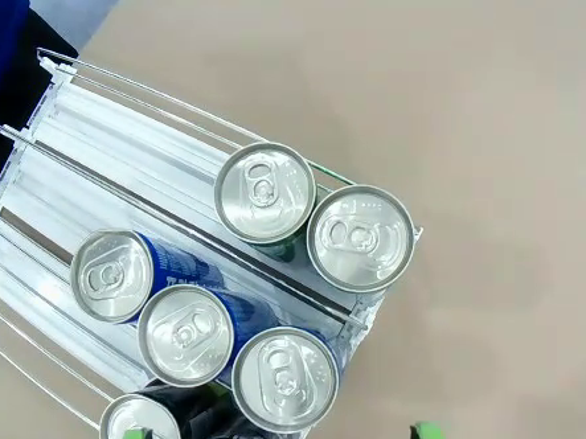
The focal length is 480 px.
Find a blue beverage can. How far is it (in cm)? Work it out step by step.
Location: (195, 328)
Edges: (165, 289), (231, 362)
Size in pixels = √((231 - 165)² + (362 - 289)²) = 98 px
Physical size ≈ 5.1 cm
Depth = focal length · physical size / size in pixels = 480 · 5.1 / 98 = 25.0 cm
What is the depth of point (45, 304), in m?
0.397
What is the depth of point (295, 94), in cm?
37.7
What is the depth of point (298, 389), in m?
0.224
